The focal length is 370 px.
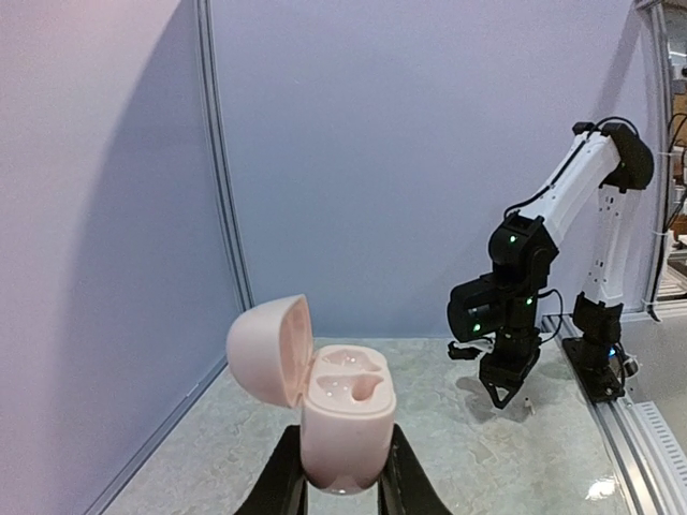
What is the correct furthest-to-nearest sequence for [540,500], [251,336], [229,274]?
[229,274]
[540,500]
[251,336]

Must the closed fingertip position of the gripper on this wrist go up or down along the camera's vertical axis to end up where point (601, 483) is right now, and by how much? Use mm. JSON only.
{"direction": "down", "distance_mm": 251}

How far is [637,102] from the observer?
0.560m

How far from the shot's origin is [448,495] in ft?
1.261

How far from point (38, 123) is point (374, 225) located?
26.06 inches

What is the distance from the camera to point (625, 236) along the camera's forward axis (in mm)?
459

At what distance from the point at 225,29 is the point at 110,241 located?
1.854ft

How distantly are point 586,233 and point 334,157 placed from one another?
23.26 inches

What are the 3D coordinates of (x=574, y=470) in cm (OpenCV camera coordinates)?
(31.8, 29.6, 36.3)

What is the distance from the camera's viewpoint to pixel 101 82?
466mm

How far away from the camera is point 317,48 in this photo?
0.699 meters

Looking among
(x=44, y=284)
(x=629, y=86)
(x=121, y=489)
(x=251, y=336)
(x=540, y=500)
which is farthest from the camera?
(x=629, y=86)

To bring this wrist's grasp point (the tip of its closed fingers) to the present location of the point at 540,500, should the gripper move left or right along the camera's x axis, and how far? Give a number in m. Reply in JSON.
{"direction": "right", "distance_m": 0.251}

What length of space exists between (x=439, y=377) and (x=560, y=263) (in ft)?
1.272

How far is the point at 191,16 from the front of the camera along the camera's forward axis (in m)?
0.686

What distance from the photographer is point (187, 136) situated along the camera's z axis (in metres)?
0.712

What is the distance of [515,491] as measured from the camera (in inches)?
14.27

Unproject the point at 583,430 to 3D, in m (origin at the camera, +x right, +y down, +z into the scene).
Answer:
(0.369, 0.271, 0.423)

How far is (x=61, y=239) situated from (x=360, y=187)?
57.8 centimetres

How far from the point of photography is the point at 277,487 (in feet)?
0.208

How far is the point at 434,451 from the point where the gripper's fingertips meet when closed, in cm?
46.1

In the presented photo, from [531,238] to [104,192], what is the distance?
61.9 centimetres

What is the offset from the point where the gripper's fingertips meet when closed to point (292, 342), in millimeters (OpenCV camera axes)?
(-11, -32, -12)

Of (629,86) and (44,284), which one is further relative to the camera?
(629,86)

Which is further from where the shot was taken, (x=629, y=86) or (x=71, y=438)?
(x=629, y=86)

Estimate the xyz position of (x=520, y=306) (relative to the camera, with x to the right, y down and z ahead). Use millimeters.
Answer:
(232, 70, 429)
